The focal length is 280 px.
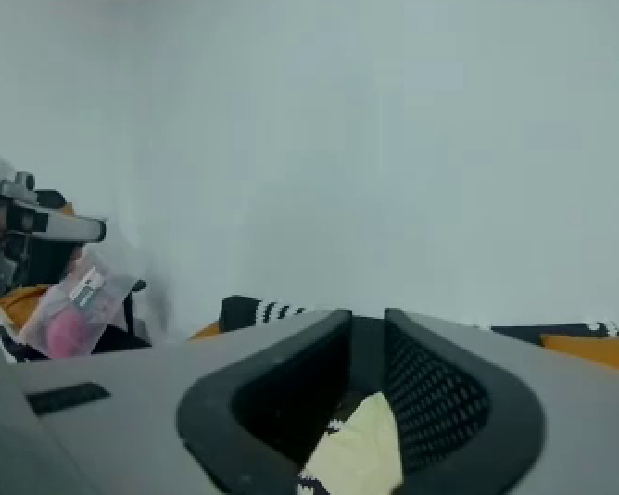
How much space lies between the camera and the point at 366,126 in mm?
857

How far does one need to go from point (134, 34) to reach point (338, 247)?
1.68 metres

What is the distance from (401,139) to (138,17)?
171.0 centimetres

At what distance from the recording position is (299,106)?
94.1 centimetres

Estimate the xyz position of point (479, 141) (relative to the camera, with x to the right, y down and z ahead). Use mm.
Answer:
(516, -309, 709)

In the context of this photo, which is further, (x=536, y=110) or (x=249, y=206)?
(x=249, y=206)

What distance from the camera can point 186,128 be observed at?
1.21 m

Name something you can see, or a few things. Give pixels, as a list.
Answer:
- shorts [358,458]

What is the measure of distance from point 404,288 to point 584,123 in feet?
2.70

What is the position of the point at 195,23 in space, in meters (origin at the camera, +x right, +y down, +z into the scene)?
(-0.604, -1.007, 1.055)

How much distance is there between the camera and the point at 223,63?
1037mm

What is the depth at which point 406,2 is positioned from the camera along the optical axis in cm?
65.8

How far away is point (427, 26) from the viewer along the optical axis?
659mm

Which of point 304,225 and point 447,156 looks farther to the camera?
point 304,225

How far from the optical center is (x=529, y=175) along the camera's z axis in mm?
669

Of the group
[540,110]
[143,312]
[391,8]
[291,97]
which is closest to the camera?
[540,110]

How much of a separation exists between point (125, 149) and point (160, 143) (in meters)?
0.34

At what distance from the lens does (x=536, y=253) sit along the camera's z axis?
72.9 centimetres
